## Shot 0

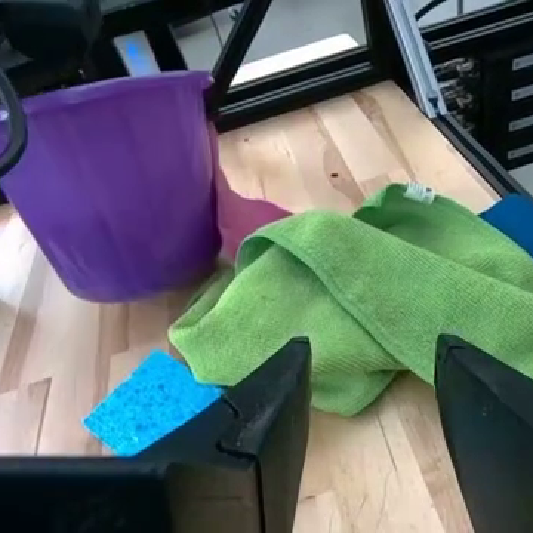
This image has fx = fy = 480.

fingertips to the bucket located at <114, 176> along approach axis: 17.5 centimetres
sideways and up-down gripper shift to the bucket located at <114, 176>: 13.4 centimetres to the left, then 1.3 centimetres up
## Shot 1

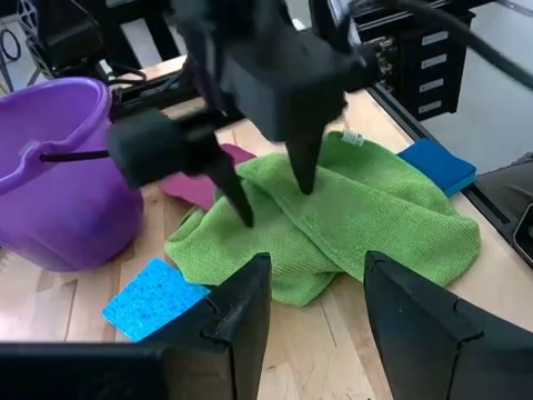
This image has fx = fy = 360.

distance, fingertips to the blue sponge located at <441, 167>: 25.7 centimetres
